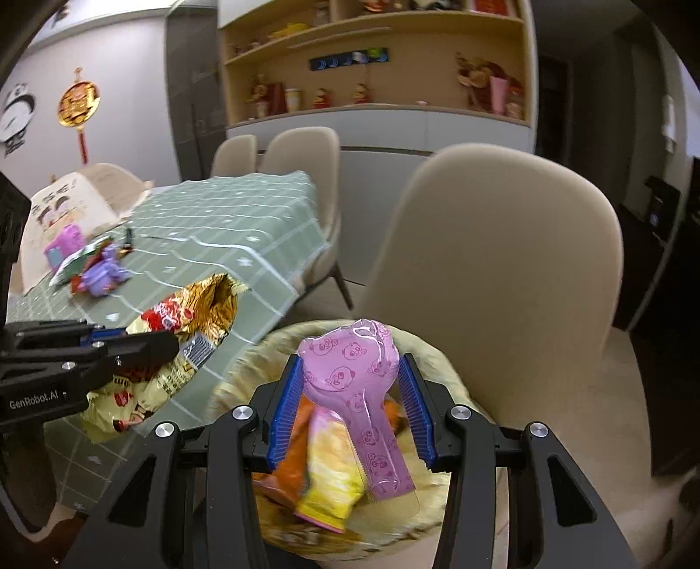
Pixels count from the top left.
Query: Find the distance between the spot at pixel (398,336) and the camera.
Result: about 0.25 metres
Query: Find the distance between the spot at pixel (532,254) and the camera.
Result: about 0.31 metres
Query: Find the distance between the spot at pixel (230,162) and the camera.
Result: about 1.20 metres
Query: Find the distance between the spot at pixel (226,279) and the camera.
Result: about 0.15 metres
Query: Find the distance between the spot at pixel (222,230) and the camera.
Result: about 0.37 metres
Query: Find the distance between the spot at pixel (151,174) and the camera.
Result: about 1.64 metres
